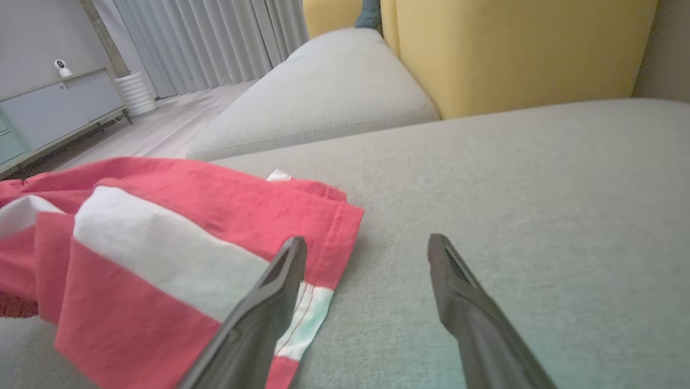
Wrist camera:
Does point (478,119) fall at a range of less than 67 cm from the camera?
yes

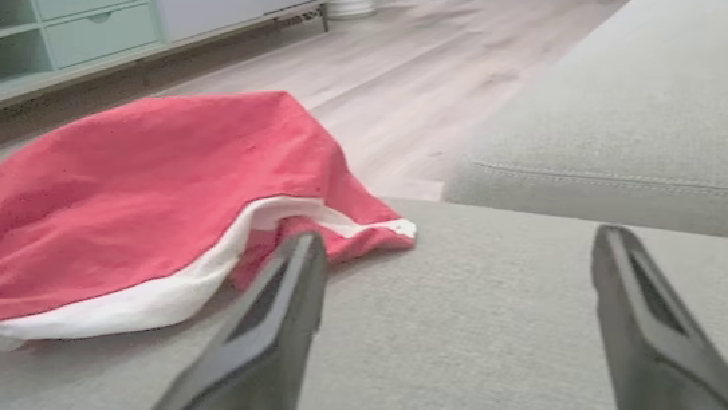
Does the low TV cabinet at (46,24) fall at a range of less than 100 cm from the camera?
no

